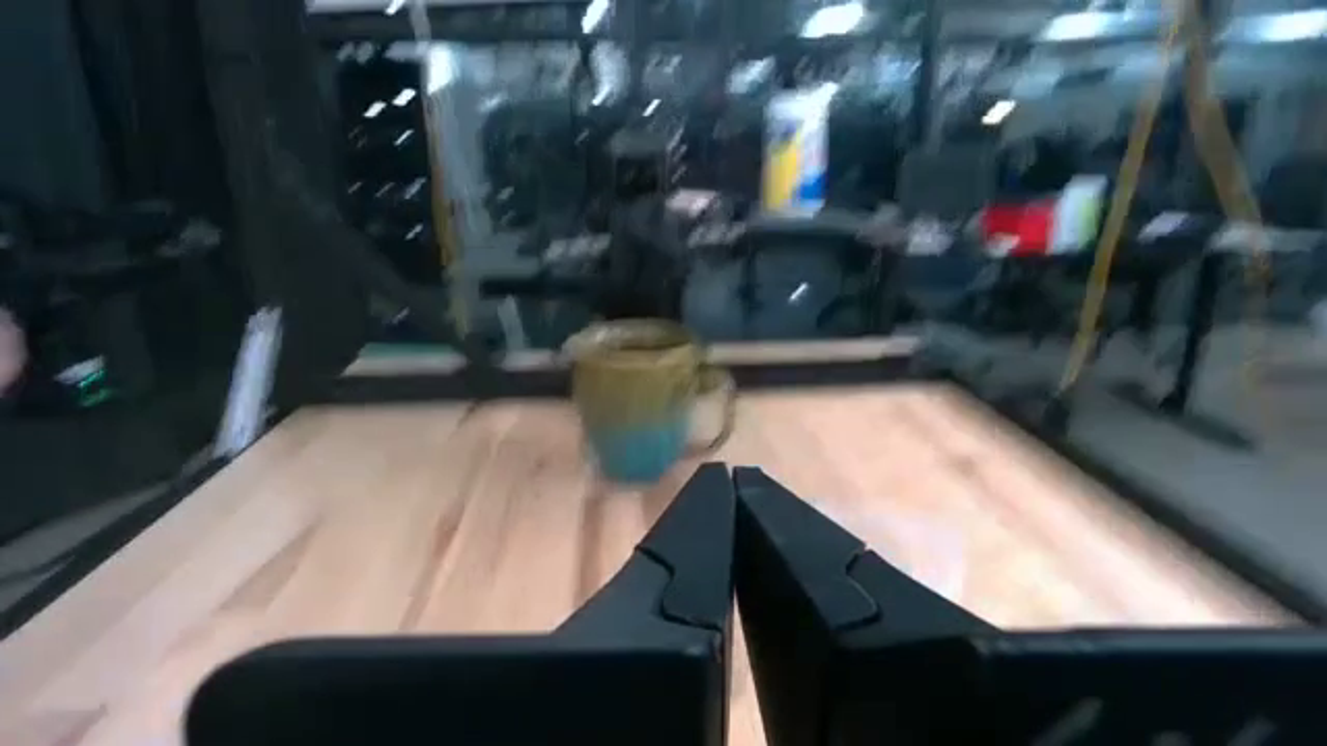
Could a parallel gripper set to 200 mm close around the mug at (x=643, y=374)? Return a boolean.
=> True
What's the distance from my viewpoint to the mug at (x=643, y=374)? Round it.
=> 50 cm
